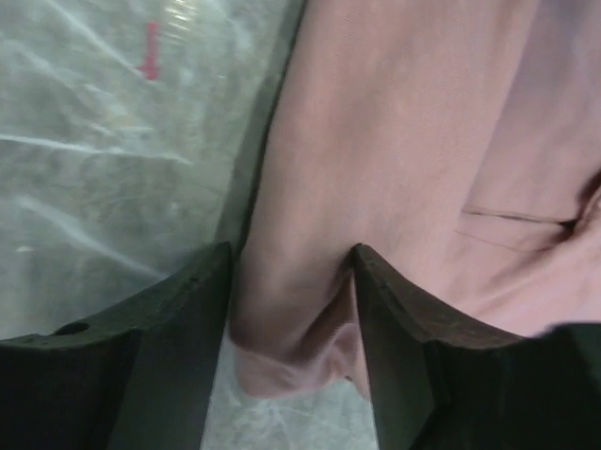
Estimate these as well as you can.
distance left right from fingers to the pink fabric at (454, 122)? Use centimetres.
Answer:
5.9 cm right
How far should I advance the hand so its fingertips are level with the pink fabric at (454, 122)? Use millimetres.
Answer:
40 mm
